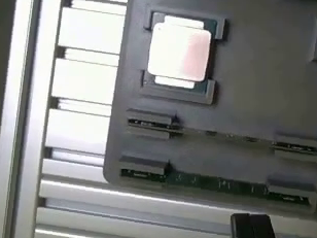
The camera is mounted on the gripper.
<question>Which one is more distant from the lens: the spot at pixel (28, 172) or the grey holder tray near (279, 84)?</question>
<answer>The spot at pixel (28, 172)</answer>
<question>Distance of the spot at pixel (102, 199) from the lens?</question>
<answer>Approx. 33.4 centimeters</answer>
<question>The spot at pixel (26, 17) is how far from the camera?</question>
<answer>Approx. 33.2 centimeters</answer>
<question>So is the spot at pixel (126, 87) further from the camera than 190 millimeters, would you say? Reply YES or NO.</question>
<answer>YES</answer>
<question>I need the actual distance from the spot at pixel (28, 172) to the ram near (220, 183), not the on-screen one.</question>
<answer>Approx. 15.5 centimeters</answer>
